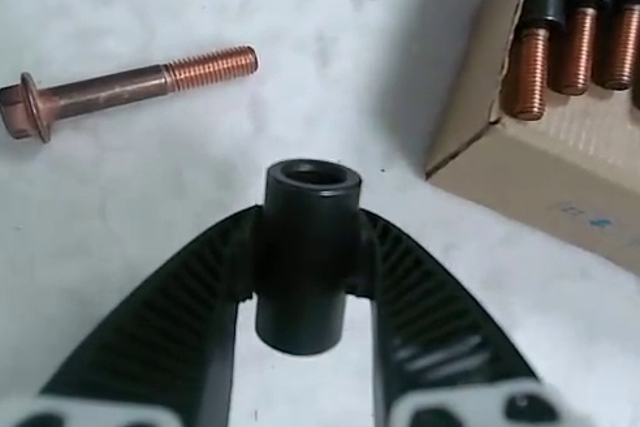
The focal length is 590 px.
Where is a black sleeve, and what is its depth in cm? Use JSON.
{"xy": [308, 255], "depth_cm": 12.0}
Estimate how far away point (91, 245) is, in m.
0.17
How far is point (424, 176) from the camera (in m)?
0.19
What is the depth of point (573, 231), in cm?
17.9
